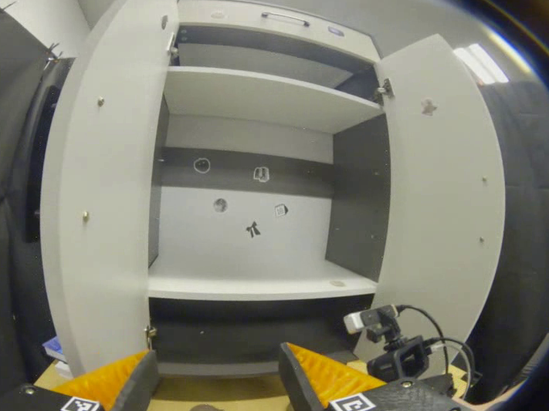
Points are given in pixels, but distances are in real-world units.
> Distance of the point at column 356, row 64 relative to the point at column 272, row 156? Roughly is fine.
approximately 15 inches
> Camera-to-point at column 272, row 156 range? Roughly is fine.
approximately 25 inches
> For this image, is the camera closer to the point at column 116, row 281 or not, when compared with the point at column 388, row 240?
yes
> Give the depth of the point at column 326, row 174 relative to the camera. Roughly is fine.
approximately 27 inches
